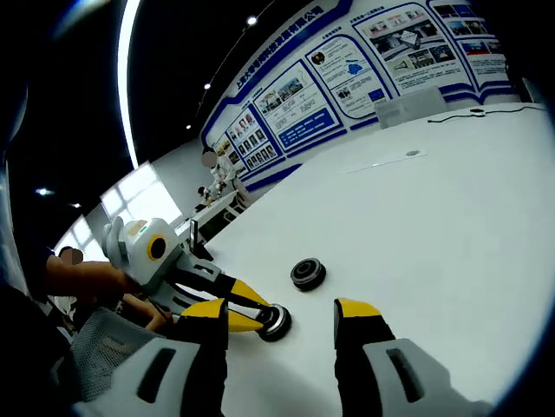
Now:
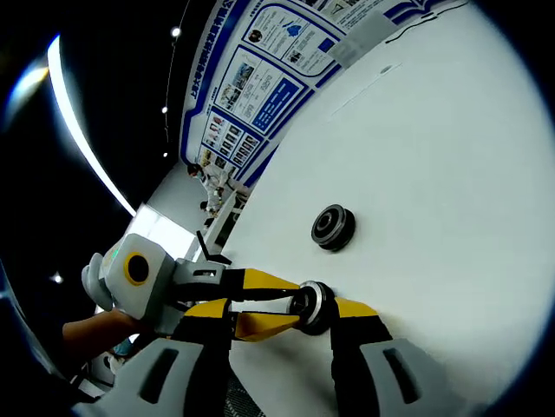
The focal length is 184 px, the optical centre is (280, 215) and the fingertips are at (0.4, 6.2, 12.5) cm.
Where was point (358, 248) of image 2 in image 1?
[321, 296]
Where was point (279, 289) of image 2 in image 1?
[255, 302]
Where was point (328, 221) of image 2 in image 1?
[306, 269]
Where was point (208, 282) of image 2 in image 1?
[204, 277]
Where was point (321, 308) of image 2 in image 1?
[280, 325]
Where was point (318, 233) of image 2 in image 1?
[296, 274]
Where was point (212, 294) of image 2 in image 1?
[205, 287]
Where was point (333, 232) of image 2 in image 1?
[307, 278]
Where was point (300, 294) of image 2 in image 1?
[268, 310]
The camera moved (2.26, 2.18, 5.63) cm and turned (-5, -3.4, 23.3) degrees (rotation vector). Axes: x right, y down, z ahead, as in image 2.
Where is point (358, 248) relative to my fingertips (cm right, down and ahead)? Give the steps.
In image 1: (321, 296)
Lens distortion: small
Without the rotation = (321, 296) rotated by (5, 3.4, -23.3) degrees = (356, 255)
Parallax in y = 255 - 248 = 7 px, too small to triangulate
Estimated depth: about 13.9 cm
Right of the camera: about 6.3 cm
Down from the camera: about 2.8 cm
Offset = (right, down, depth) - fingertips = (6.3, 2.8, 13.9) - (0.4, 6.2, 12.5) = (5.9, -3.4, 1.4) cm
Is that point where the fingertips would close? no
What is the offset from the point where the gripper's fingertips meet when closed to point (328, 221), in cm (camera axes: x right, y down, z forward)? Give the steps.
In image 1: (306, 269)
Lens distortion: too large to triangulate
Estimated depth: about 17.0 cm
Right of the camera = (x - centre x) * depth / focal length = (328 - 280) * 17.0 / 184 = 4.4 cm
Down from the camera = (y - centre y) * depth / focal length = (221 - 215) * 17.0 / 184 = 0.6 cm
Offset = (right, down, depth) - fingertips = (4.4, 0.6, 17.0) - (0.4, 6.2, 12.5) = (4.0, -5.6, 4.5) cm
Is that point where the fingertips would close? no
